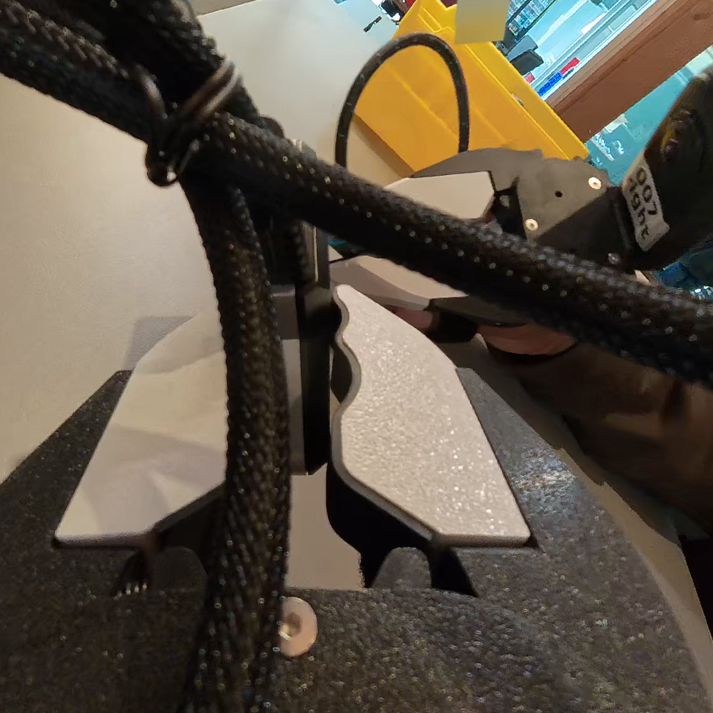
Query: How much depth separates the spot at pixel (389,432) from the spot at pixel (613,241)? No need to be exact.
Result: 15 cm
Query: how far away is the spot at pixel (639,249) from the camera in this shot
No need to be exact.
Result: 23 cm
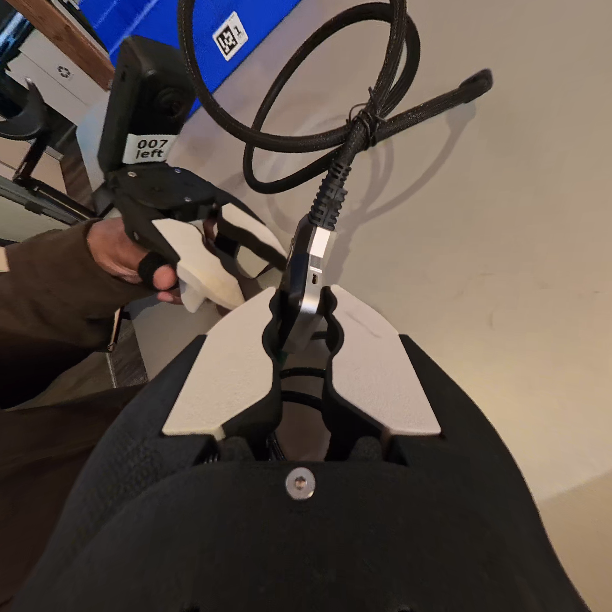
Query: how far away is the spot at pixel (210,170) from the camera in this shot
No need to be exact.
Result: 34 cm
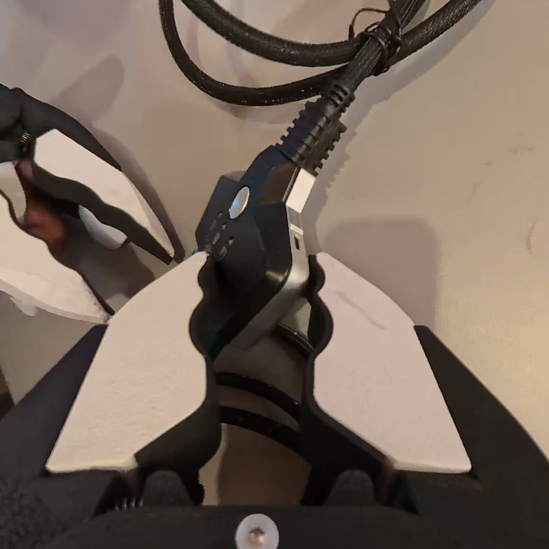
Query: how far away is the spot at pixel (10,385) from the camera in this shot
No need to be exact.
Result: 27 cm
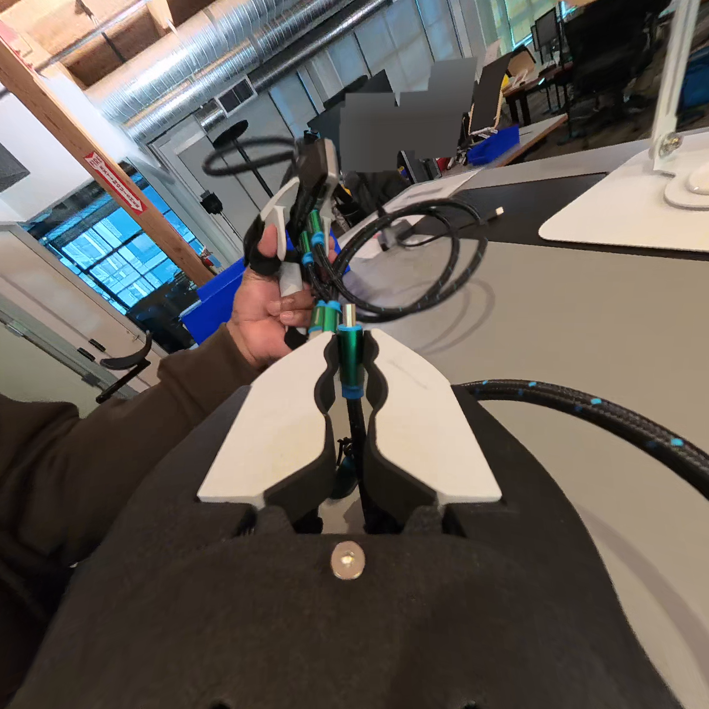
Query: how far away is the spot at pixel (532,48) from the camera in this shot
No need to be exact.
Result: 459 cm
